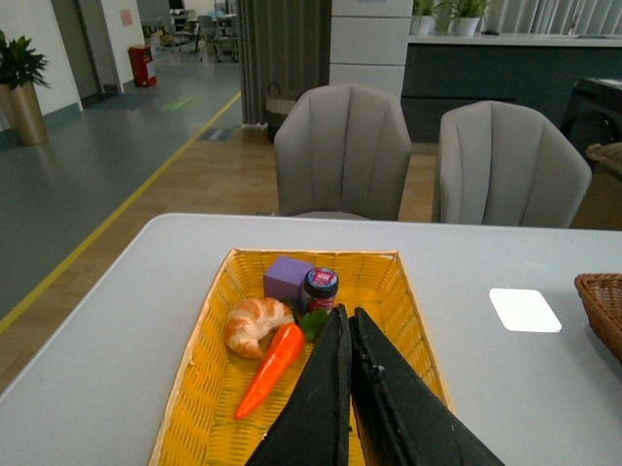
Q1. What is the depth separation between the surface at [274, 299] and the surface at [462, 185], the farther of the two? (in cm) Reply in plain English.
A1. How much farther the surface at [462, 185] is than the surface at [274, 299] from the camera: 55.6 cm.

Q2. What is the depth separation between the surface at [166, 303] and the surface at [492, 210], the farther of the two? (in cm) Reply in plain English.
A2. How much farther the surface at [492, 210] is than the surface at [166, 303] from the camera: 55.7 cm.

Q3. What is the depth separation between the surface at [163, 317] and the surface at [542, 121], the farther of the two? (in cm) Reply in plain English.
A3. How much farther the surface at [542, 121] is than the surface at [163, 317] from the camera: 54.1 cm.

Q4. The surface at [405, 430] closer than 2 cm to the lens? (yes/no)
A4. no

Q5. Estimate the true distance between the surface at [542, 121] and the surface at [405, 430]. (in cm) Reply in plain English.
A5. The actual distance between the surface at [542, 121] and the surface at [405, 430] is close to 131.5 cm.

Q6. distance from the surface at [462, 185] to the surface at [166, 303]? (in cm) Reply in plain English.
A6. The vector from the surface at [462, 185] to the surface at [166, 303] has a length of 85.9 cm.

